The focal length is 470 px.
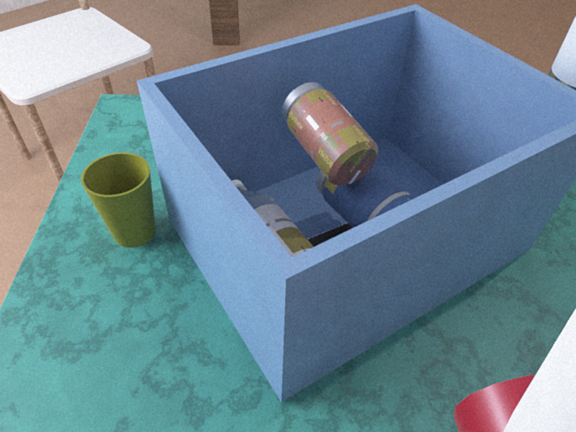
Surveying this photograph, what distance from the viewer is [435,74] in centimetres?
64.9

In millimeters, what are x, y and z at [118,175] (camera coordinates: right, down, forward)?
(-220, -53, 609)

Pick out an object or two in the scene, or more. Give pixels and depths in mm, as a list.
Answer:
- jar (329, 134): 515 mm
- cup (127, 207): 559 mm

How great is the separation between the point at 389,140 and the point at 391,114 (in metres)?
0.050

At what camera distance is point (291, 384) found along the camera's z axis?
18.56 inches

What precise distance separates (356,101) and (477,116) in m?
0.171

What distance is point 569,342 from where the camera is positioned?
18.6 cm

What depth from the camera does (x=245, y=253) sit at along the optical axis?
1.283ft

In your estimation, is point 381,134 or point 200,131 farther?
point 381,134

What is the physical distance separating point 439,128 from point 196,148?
40.4 cm

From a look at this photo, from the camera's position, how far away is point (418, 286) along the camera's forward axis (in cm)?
48.9

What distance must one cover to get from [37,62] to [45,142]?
24.0 centimetres

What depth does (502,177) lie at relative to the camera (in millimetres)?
424

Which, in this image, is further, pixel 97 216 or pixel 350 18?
pixel 350 18

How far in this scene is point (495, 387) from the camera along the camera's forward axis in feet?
1.003

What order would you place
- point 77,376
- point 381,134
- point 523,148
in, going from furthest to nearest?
point 381,134
point 77,376
point 523,148

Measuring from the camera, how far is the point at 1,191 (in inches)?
65.19

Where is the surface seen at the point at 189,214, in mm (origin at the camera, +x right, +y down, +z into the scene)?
(-112, -2, 529)
